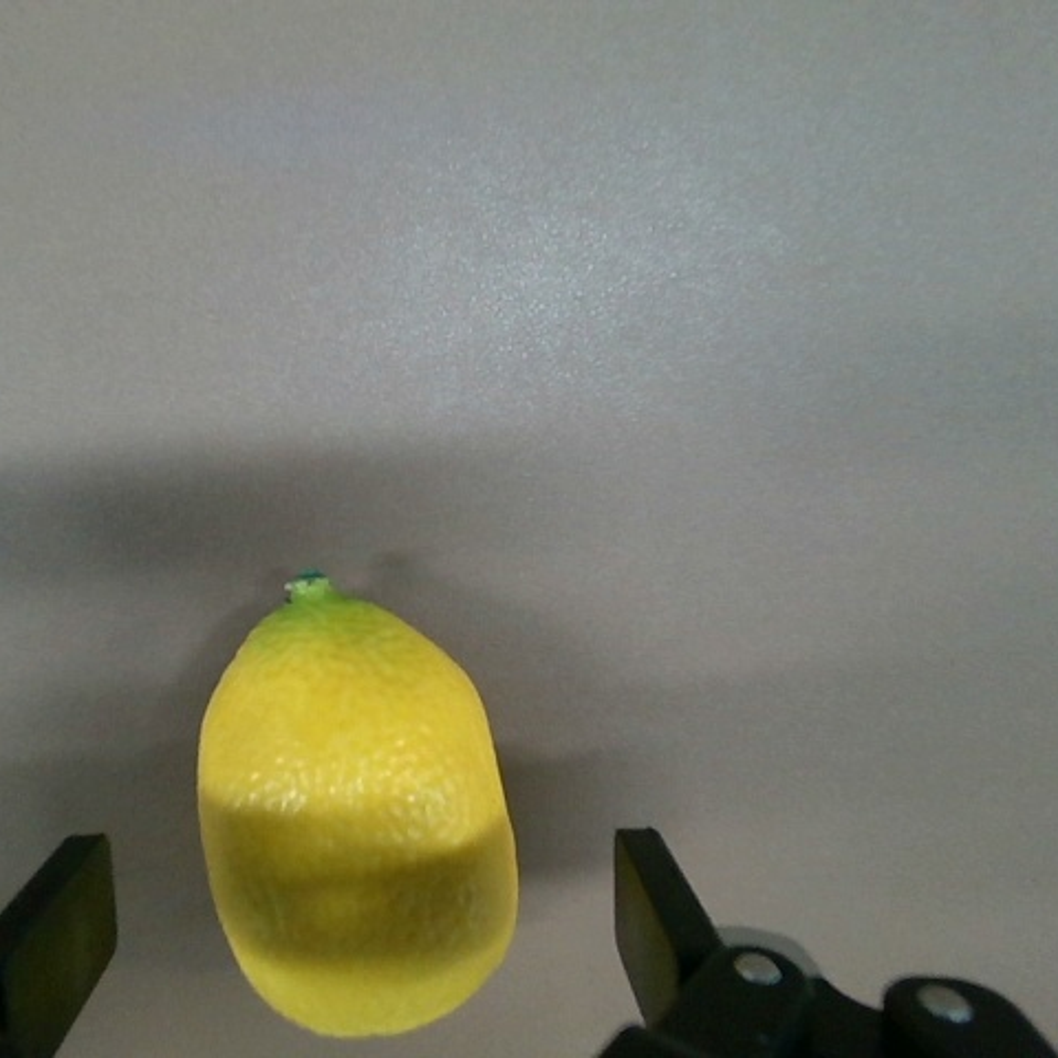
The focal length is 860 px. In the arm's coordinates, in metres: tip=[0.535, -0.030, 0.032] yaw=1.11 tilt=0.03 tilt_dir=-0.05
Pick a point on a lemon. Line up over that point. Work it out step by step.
Lemon: at (351, 794)
Where the gripper would land: (365, 843)
Offset right in the image ≈ -0.002 m
Offset up in the image ≈ 0.017 m
Image right, in the arm's axes = (cos(yaw), sin(yaw)) = (cos(1.11), sin(1.11)) = (0.445, 0.896)
Image up, in the arm's axes = (-sin(yaw), cos(yaw)) = (-0.896, 0.445)
Move = offset right · image right + offset up · image up = -0.002 · (0.445, 0.896) + 0.017 · (-0.896, 0.445) = (-0.016, 0.006) m
Goal = tip + move = (0.535, -0.030) + (-0.016, 0.006) = (0.519, -0.024) m
Distance to move = √((-0.016)² + 0.006²) = 0.017 m
Lined up to begin with (within 0.02 m)? 0.017 < 0.02, so yes
